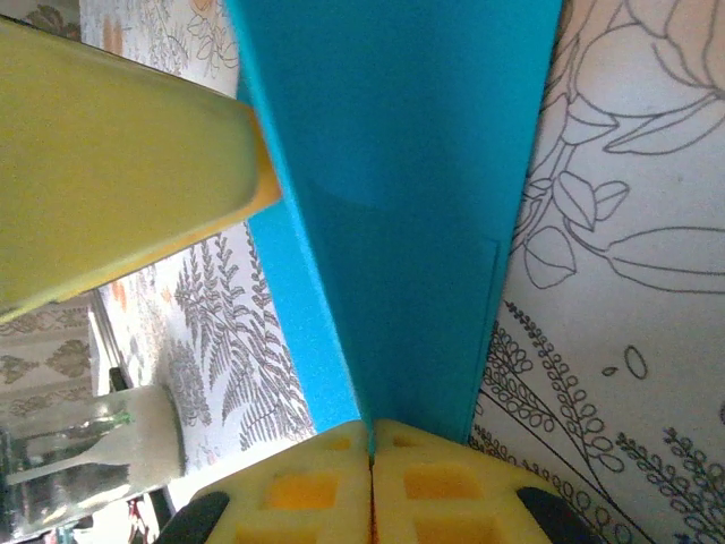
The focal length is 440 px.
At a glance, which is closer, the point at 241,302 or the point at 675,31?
the point at 675,31

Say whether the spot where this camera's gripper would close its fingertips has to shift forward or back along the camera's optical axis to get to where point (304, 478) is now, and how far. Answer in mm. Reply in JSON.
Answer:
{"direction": "back", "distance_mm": 23}

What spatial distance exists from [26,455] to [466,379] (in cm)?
26.3

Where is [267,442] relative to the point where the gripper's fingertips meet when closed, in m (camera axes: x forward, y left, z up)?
(0.071, 0.038, -0.028)

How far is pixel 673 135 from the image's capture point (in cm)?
5.4

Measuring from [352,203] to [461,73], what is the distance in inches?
1.07

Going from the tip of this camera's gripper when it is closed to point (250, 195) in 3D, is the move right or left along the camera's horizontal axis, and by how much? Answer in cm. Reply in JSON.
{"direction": "left", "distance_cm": 1.9}

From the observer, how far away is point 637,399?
61 millimetres

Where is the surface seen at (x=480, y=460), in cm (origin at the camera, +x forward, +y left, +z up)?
(7.1, -1.8, -3.0)

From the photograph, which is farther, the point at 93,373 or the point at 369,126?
the point at 93,373

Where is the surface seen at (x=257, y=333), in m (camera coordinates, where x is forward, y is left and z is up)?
(0.161, 0.039, -0.023)

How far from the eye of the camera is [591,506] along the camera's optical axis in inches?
2.65

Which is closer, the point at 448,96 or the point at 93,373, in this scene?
the point at 448,96

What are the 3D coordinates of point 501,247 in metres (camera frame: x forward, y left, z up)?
(0.074, -0.023, 0.004)

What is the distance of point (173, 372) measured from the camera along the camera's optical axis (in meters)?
0.269

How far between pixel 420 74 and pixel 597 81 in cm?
2.6

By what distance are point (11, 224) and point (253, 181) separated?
0.101 feet

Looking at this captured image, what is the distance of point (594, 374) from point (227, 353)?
0.514ft

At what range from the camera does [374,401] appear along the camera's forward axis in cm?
8.5

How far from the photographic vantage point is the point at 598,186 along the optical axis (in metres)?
0.062

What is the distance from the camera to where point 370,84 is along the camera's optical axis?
0.072m

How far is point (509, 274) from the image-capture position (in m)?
0.075

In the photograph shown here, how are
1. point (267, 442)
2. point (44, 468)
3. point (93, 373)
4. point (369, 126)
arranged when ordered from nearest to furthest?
point (369, 126) < point (267, 442) < point (44, 468) < point (93, 373)

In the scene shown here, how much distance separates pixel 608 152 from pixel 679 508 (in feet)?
0.159

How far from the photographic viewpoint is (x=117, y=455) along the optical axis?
0.251 meters

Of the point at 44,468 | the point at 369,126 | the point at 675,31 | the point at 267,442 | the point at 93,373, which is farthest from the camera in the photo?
the point at 93,373

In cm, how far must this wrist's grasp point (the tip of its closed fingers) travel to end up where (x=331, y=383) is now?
2.6
